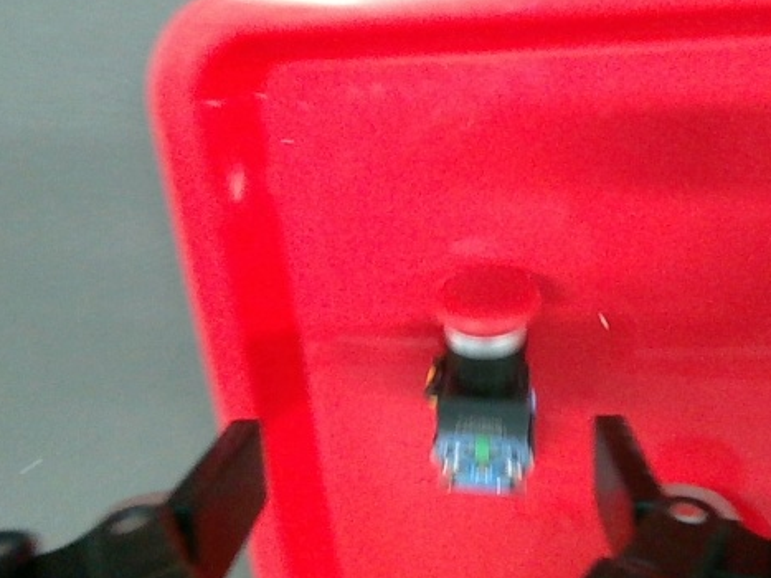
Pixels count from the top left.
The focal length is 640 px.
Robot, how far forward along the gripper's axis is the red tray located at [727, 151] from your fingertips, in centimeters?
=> ~5.6 centimeters
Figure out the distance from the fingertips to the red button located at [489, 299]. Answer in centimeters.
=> ~7.6 centimeters
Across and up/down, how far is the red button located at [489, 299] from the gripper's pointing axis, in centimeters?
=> 1.7 centimeters to the right, then 2.9 centimeters up
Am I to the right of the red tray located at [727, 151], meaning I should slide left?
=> no
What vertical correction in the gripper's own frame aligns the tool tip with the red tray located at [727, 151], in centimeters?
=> 8.2 centimeters up
